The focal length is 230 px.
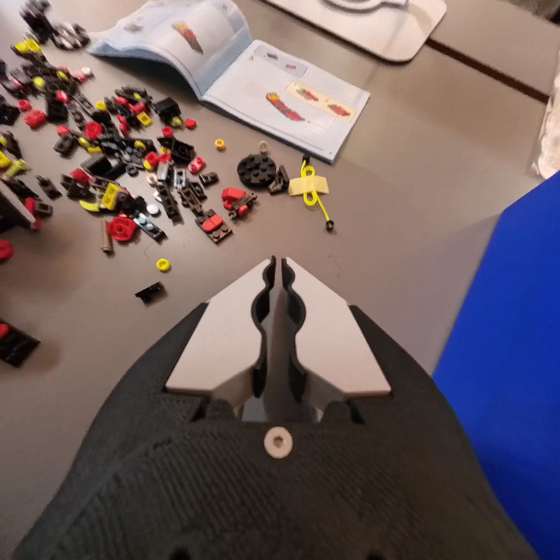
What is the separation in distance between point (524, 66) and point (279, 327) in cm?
43.0

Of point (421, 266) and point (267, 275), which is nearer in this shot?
point (267, 275)

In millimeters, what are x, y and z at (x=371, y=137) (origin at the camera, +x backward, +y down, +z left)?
(-223, -135, -87)

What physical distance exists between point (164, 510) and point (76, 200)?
212 millimetres

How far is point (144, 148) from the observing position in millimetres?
190

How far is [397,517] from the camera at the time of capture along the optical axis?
40 millimetres

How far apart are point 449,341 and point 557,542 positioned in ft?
0.36

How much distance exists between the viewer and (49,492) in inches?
4.76

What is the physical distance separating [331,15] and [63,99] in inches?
11.67

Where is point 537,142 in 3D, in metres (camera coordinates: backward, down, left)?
(-0.241, -0.141, -0.264)

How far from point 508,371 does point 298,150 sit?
0.21 meters

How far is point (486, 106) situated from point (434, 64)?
7.7 cm

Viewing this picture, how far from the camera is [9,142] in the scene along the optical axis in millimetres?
175

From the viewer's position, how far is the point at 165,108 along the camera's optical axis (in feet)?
0.64

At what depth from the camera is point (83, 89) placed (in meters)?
0.21

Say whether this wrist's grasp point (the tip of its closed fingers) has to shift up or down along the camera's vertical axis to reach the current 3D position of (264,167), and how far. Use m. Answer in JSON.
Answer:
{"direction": "up", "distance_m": 0.077}

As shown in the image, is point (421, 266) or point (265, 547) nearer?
point (265, 547)

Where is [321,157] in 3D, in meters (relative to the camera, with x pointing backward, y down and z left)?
(-0.206, -0.107, -0.037)

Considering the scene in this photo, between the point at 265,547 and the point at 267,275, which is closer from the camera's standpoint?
the point at 265,547

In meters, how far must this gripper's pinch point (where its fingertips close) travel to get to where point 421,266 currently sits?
0.11

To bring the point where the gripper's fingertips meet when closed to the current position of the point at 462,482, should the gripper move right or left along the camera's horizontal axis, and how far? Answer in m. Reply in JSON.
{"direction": "right", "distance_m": 0.037}

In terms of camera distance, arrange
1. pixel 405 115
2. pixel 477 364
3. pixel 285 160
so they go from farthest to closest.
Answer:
pixel 405 115
pixel 285 160
pixel 477 364

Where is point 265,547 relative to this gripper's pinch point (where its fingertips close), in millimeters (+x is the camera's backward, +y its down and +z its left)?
(115, 57, 2)

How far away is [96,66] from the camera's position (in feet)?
0.72

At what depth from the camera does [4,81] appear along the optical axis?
0.19 meters

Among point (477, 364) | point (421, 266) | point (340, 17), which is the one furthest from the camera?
point (340, 17)

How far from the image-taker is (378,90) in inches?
9.66
